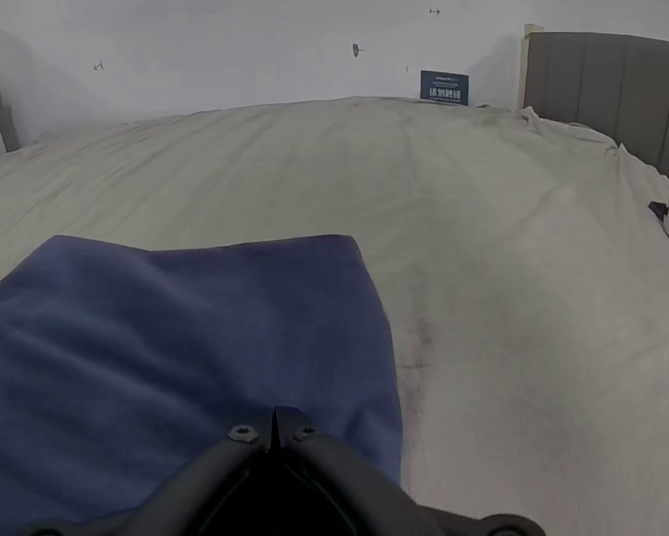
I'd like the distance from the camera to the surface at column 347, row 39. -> 894 mm.
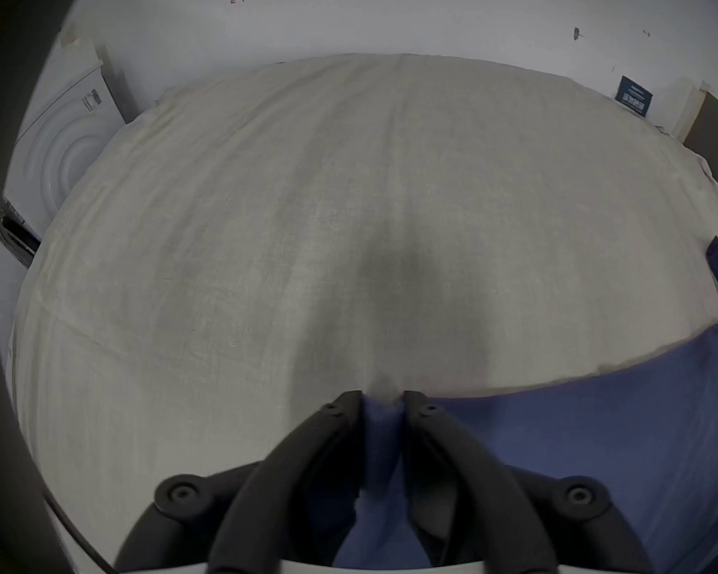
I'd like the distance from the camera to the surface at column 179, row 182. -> 220 mm.
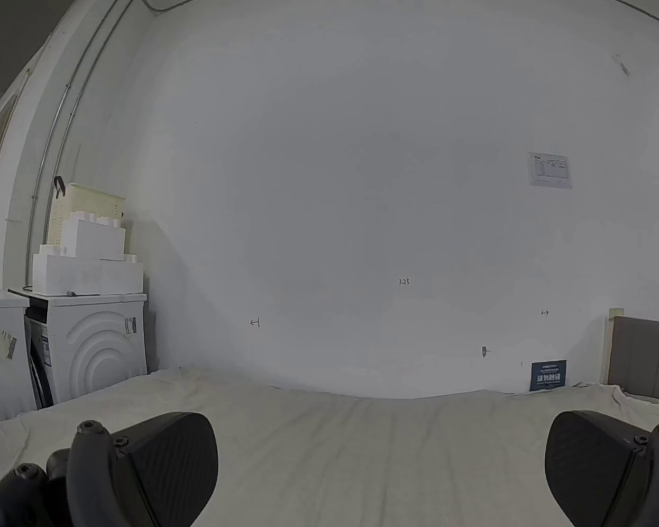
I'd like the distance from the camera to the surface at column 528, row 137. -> 1060 mm.
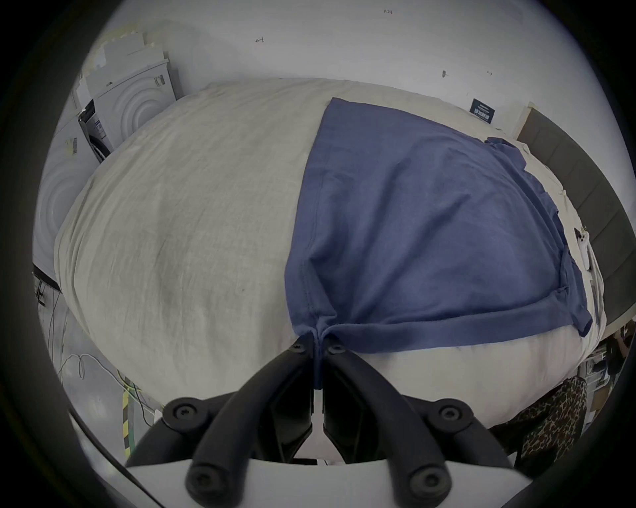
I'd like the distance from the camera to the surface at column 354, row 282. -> 138 mm.
